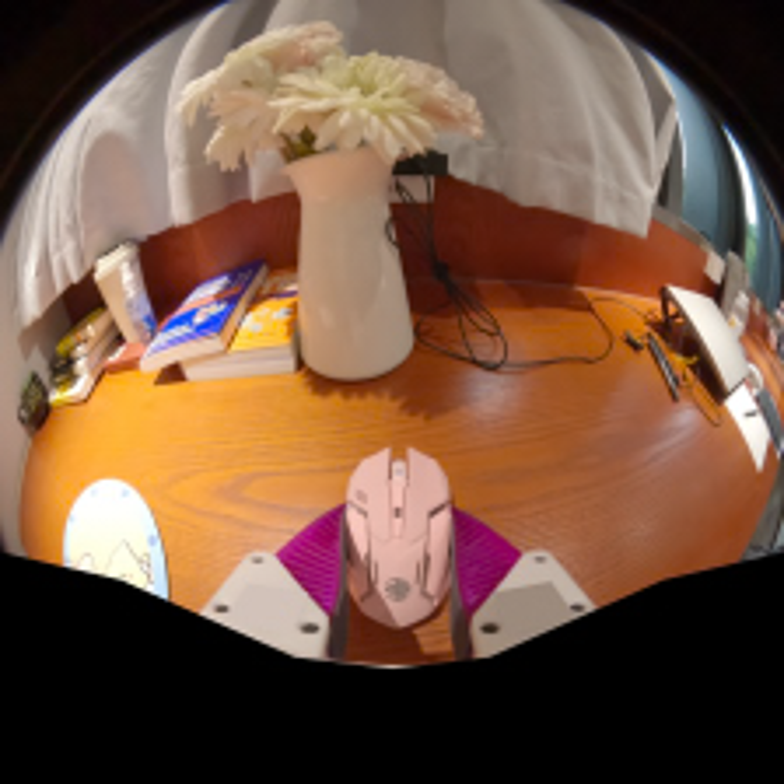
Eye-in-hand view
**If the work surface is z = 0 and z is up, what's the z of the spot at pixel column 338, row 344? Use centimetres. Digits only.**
4.4

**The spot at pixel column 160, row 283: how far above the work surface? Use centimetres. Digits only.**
7.1

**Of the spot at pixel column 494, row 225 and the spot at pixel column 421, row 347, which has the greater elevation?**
spot at pixel column 494, row 225

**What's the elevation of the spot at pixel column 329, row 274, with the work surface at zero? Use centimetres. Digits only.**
11.1

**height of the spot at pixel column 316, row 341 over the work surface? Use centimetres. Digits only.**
4.4

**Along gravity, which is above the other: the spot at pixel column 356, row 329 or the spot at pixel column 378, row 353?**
spot at pixel column 356, row 329

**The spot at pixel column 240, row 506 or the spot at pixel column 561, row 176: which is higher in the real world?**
spot at pixel column 561, row 176

